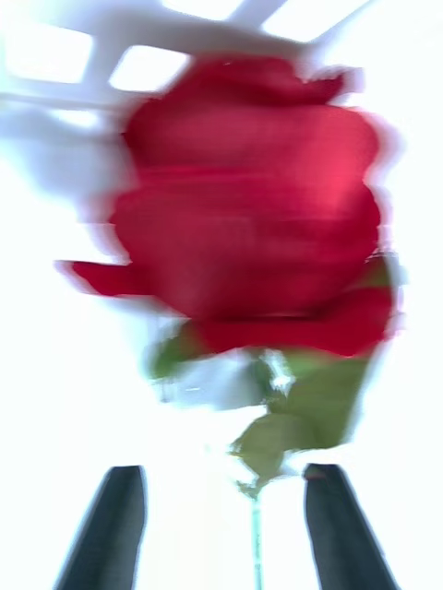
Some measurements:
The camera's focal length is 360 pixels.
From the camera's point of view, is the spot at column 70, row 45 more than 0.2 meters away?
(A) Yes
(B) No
(B) No
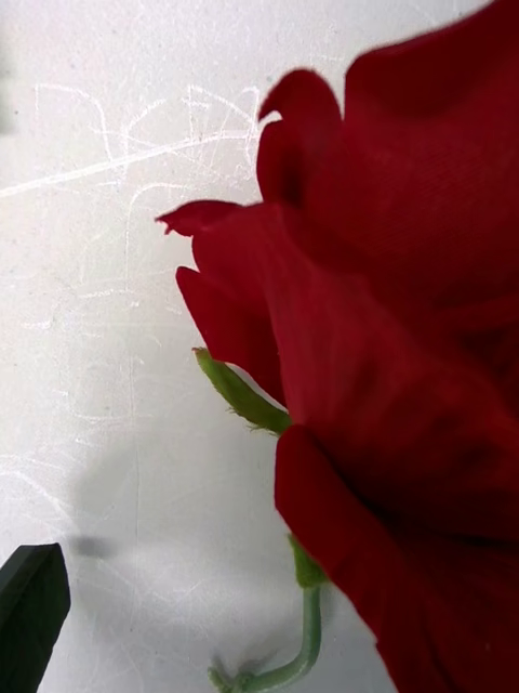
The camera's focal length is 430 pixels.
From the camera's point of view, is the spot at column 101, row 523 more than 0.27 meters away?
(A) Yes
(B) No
(B) No
